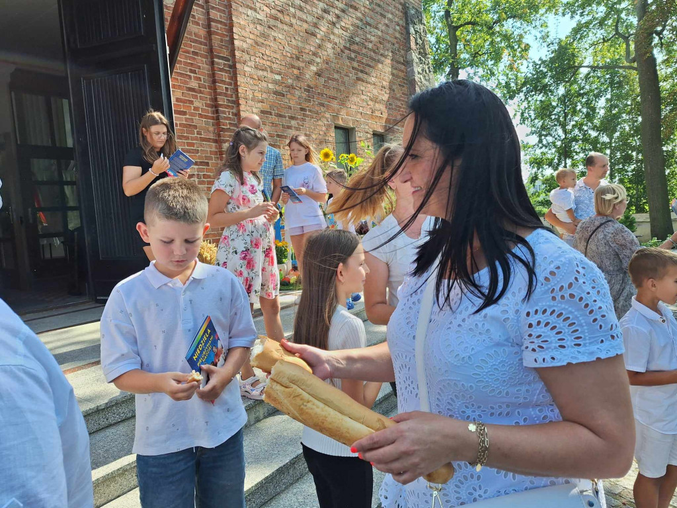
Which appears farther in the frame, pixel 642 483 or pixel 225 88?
pixel 225 88

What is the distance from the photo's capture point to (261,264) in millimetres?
4145

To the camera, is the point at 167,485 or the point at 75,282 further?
the point at 75,282

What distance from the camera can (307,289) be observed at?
2.42 meters

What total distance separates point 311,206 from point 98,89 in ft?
9.26

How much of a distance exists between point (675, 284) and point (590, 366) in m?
2.57

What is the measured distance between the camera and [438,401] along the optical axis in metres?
1.25

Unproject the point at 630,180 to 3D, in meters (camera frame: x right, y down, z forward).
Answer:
(15.66, -3.95, 26.62)

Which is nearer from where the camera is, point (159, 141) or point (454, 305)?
point (454, 305)

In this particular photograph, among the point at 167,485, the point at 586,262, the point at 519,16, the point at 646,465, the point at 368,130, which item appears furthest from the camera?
the point at 519,16

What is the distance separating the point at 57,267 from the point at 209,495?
24.4ft

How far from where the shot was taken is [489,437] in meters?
1.07

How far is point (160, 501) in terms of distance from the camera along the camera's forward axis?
79.2 inches

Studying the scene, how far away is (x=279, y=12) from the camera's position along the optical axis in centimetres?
849

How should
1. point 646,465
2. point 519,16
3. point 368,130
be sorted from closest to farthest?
point 646,465 → point 368,130 → point 519,16

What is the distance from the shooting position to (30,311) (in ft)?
19.5

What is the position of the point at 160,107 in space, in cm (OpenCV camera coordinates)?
(-193, -160, 541)

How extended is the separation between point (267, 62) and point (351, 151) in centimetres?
294

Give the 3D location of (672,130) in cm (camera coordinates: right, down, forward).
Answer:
(1065, -394, 1584)

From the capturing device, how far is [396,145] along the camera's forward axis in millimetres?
2674

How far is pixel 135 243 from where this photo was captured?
5.61 m

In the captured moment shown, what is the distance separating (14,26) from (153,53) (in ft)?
13.4

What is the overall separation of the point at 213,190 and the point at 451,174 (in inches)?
119
